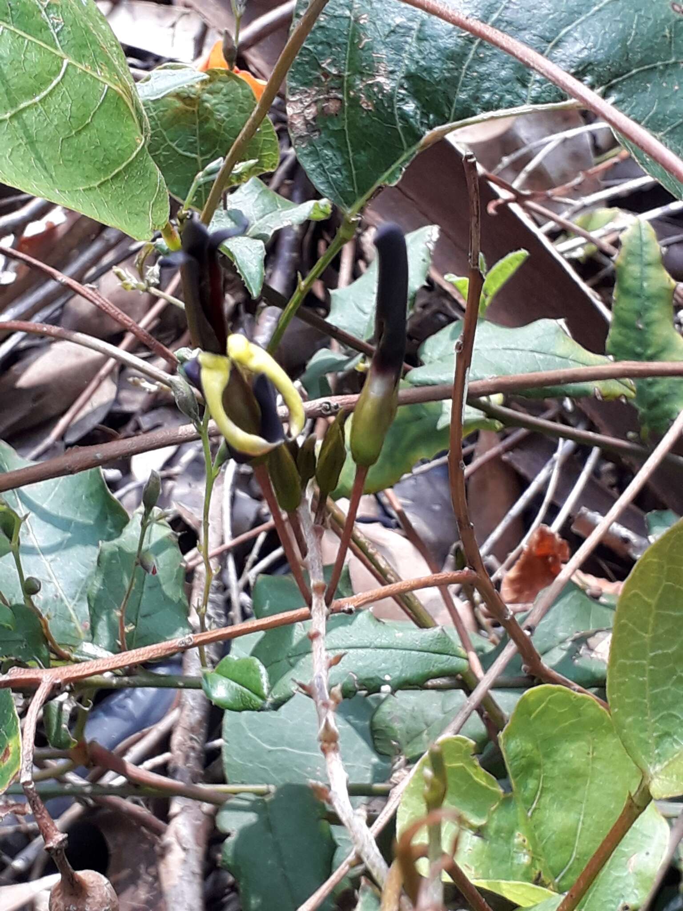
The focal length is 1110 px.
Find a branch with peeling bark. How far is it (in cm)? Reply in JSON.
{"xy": [329, 708], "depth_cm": 13.4}
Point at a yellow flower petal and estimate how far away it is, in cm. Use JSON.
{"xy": [218, 411], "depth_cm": 14.1}
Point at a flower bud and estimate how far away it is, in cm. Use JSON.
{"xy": [386, 350], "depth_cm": 15.4}
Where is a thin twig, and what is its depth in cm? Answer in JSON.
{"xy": [456, 448], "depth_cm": 17.0}
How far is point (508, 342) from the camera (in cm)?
23.5
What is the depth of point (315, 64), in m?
0.20
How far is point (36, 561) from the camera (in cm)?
22.9
